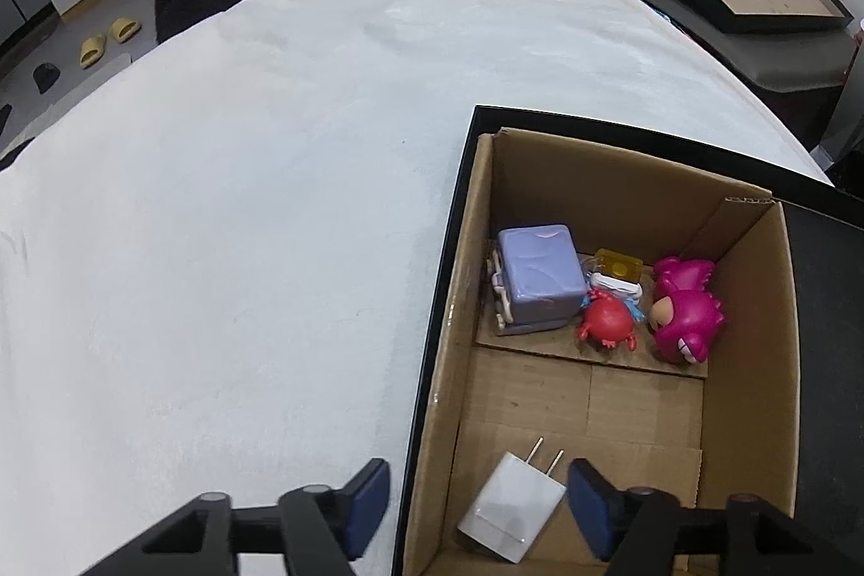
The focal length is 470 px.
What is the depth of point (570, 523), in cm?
23.1
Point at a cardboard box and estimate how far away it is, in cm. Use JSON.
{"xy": [758, 338], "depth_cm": 19.8}
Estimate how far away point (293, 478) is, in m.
0.241
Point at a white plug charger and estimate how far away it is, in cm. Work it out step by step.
Pixel: (515, 521)
Opposite edges: (489, 476), (550, 516)
Apparent size = sqrt((550 - 489)**2 + (516 - 476)**2) = 73 px
True size ~ 3.5 cm
Distance = focal length * true size / apparent size = 470 * 3.5 / 73 = 22.5 cm
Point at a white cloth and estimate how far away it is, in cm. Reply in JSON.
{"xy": [233, 250], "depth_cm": 28.3}
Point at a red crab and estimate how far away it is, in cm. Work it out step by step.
Pixel: (608, 323)
Opposite edges: (583, 313), (633, 331)
Apparent size = sqrt((633 - 583)**2 + (331 - 313)**2) = 53 px
True size ~ 2.7 cm
Distance = focal length * true size / apparent size = 470 * 2.7 / 53 = 23.9 cm
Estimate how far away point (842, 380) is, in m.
0.264
